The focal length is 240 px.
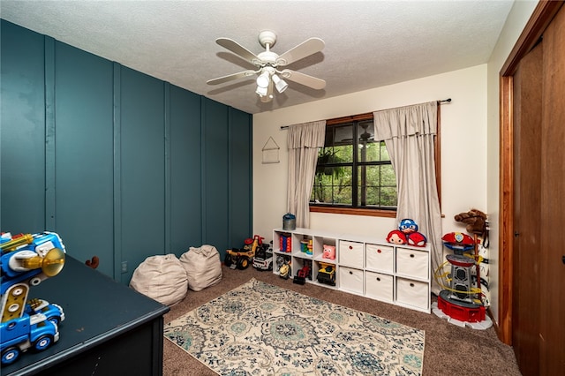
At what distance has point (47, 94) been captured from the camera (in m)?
2.15

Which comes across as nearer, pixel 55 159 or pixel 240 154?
pixel 55 159

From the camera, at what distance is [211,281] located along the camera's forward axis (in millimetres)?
3061

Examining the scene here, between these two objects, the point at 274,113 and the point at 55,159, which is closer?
the point at 55,159

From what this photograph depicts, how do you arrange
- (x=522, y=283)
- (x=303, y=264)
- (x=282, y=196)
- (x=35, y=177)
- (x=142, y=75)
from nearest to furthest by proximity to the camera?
(x=522, y=283) < (x=35, y=177) < (x=142, y=75) < (x=303, y=264) < (x=282, y=196)

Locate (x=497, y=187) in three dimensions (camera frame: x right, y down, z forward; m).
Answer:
(1.94, 0.00, 2.12)

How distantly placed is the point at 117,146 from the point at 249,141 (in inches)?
85.8

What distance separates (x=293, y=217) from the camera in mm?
3562

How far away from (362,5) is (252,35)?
0.93 metres

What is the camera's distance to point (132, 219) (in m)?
2.78

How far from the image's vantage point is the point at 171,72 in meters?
2.82

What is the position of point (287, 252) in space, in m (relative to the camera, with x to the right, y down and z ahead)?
(0.07, 0.95, 3.44)

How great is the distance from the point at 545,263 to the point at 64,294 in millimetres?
2429

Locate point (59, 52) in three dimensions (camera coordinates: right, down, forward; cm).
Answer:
(-210, -128, 222)

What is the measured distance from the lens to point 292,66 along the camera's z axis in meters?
2.61

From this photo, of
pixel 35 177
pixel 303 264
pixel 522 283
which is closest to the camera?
pixel 522 283

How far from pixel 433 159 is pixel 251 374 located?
2.87m

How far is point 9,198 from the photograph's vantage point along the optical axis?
6.45 feet

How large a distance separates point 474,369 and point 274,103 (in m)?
3.77

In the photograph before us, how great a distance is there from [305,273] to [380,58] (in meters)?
2.75

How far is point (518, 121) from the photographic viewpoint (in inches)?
70.4

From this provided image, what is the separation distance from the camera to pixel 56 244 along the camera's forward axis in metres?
0.78

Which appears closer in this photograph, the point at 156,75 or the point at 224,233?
the point at 156,75
